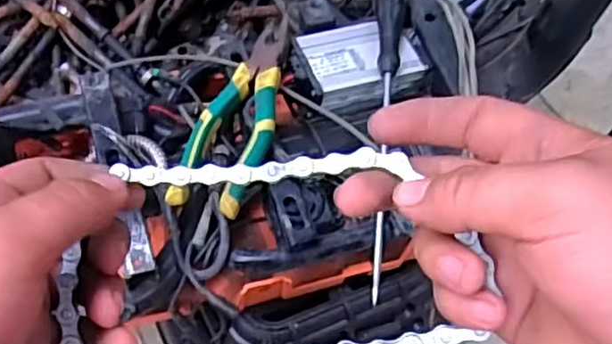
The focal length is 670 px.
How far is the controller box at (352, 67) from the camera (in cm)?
58.1
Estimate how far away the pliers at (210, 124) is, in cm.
52.7
